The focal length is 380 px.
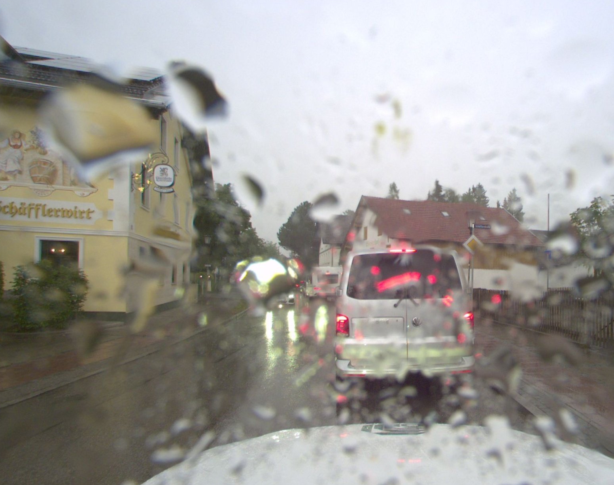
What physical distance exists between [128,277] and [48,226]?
254cm

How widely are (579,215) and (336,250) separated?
36.9 meters

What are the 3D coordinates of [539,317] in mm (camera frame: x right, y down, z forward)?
(5840, 1816, 8536)

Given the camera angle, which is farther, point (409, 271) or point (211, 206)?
point (211, 206)

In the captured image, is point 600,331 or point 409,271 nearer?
point 409,271

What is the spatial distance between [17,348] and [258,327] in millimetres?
5865

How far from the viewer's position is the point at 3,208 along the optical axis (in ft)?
44.4

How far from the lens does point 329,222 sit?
61.6 metres

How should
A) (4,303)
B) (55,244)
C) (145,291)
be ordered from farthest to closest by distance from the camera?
(145,291) > (55,244) > (4,303)

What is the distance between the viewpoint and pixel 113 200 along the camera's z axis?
13768 millimetres

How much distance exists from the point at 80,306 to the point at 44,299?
1.08 meters

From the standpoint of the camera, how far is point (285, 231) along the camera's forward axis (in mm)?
78673

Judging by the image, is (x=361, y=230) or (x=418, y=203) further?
(x=361, y=230)

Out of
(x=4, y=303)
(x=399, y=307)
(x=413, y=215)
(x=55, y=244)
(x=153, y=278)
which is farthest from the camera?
(x=413, y=215)

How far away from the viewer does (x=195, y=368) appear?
7.36 meters

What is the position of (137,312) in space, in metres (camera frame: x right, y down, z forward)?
(-5.64, 2.47, 14.70)

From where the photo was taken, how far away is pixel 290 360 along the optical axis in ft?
24.2

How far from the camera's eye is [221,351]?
9.04m

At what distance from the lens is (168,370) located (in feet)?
23.7

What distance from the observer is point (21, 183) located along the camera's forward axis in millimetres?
13601

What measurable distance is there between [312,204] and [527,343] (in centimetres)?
7589

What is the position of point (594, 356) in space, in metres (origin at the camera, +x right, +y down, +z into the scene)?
(5.10, 1.98, 5.79)

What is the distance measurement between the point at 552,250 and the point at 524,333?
1484cm
